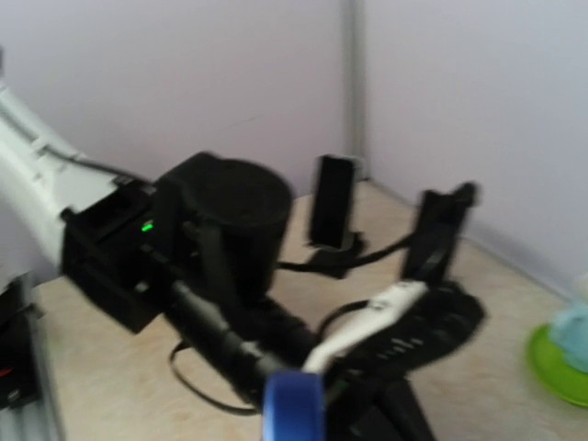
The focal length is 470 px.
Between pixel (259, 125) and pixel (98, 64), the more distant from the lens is pixel (259, 125).
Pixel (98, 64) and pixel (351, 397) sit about 0.683 m from each other.
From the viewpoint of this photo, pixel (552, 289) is 0.687 m away.
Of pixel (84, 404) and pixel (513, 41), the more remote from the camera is pixel (513, 41).
